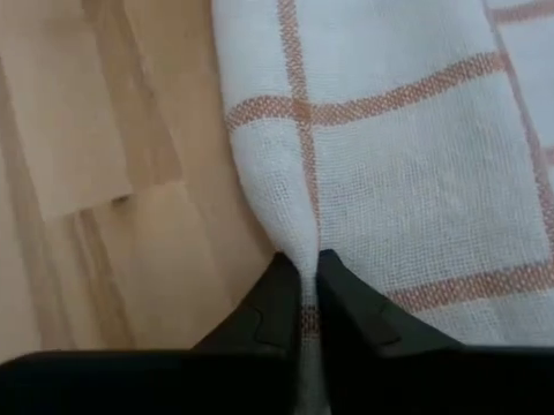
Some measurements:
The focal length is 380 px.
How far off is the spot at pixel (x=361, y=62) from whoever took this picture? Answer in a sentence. The spot at pixel (x=361, y=62) sits 4.6 in from the camera.
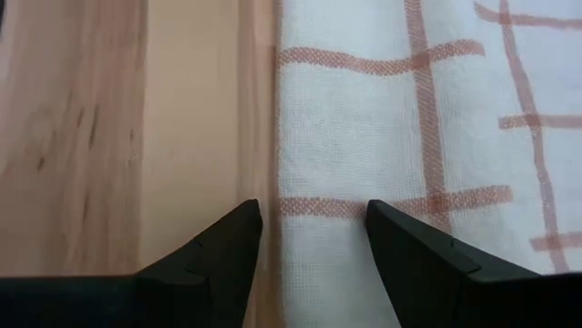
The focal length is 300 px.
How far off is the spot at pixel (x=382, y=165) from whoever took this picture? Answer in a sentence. The spot at pixel (x=382, y=165) sits 4.6 in from the camera.
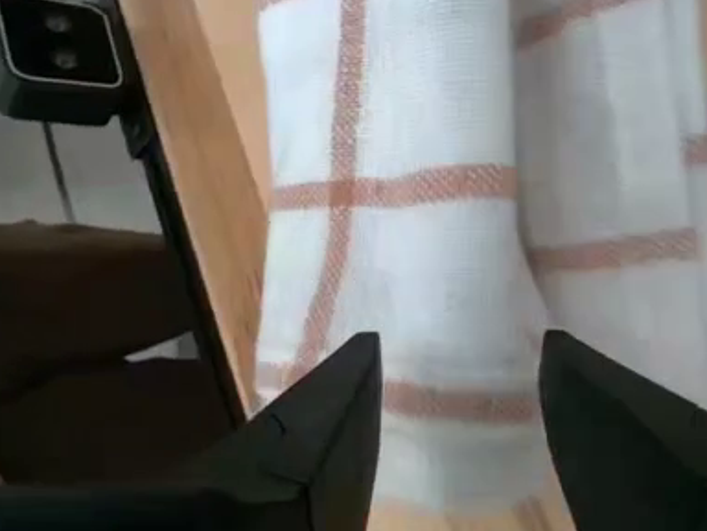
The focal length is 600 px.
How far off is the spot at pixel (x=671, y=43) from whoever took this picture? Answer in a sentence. The spot at pixel (x=671, y=43) sits 4.8 in from the camera.
